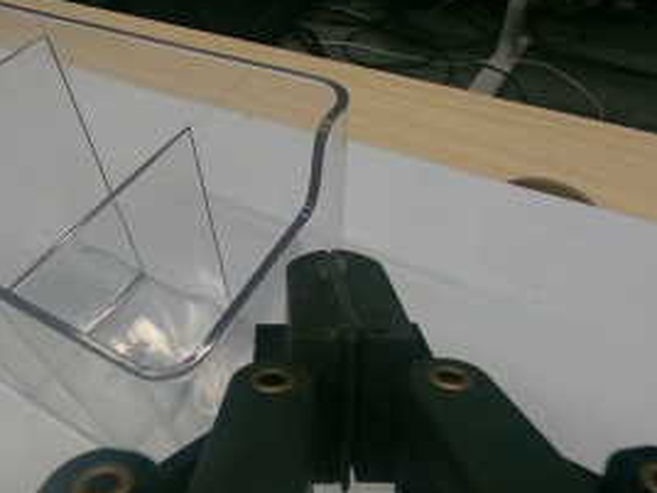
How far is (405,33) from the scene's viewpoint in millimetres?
1632

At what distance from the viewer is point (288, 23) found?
5.378 ft

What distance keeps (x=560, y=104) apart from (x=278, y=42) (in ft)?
2.613

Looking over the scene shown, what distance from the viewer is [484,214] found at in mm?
220

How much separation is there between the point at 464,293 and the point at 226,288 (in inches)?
3.35

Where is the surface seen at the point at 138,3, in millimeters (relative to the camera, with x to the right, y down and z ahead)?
(-498, -634, 1366)

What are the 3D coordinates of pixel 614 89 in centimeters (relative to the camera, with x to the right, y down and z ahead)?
(71.9, -39.7, 142.9)

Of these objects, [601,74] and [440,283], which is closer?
[440,283]

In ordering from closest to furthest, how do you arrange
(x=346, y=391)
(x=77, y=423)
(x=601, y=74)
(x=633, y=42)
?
(x=346, y=391) < (x=77, y=423) < (x=601, y=74) < (x=633, y=42)

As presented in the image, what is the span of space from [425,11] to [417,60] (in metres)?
0.289

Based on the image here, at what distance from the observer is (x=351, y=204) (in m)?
0.224

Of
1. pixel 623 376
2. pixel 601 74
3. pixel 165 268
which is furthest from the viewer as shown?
pixel 601 74

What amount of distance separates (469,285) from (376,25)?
1.626 meters

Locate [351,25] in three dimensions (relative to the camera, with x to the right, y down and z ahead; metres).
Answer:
(0.067, -0.678, 1.671)

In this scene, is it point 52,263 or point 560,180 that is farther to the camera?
point 560,180

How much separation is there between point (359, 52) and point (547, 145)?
4.517 ft

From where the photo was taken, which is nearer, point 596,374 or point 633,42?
point 596,374

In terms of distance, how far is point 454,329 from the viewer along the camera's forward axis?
18.3cm

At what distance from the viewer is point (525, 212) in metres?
0.220

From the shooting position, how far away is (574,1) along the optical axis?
5.651 ft

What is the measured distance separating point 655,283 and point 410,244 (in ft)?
0.279

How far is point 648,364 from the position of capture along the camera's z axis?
175 mm

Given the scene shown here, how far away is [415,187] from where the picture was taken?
9.08 inches
